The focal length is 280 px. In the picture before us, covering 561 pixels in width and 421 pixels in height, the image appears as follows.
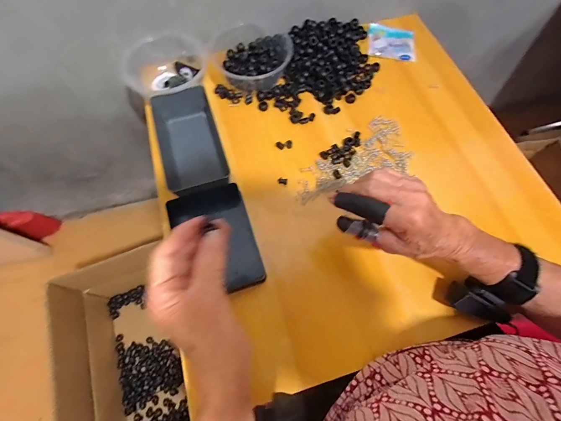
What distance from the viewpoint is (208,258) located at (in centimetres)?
23.5

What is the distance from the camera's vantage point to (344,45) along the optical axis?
537mm

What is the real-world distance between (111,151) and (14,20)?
35.0 centimetres

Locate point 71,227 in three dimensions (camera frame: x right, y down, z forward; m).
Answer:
(-0.707, 0.059, 0.958)

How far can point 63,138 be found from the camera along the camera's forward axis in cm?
68.1

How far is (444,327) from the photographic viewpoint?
1.198 feet

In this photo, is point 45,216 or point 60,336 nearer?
point 60,336

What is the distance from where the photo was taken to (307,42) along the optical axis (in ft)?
1.72

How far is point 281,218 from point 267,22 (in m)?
0.42

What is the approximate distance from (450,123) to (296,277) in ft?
1.26

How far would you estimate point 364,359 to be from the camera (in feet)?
1.14

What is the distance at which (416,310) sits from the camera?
1.238ft

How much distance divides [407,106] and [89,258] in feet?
3.41

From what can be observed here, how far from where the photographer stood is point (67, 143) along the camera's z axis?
69.9 cm

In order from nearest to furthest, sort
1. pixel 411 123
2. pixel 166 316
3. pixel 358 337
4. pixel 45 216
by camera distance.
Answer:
pixel 166 316 → pixel 358 337 → pixel 411 123 → pixel 45 216

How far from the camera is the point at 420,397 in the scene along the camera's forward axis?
26.1 centimetres

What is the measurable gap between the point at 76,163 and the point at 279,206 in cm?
66.2

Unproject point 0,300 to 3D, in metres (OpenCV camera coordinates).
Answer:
(-0.859, 0.276, 0.867)

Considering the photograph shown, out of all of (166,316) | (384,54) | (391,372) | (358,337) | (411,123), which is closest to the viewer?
(166,316)

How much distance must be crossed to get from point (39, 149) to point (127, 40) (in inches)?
15.46

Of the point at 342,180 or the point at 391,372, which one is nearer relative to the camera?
the point at 391,372

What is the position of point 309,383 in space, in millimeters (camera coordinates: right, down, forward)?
(34, 204, 333)

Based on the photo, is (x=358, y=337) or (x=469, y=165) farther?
(x=469, y=165)
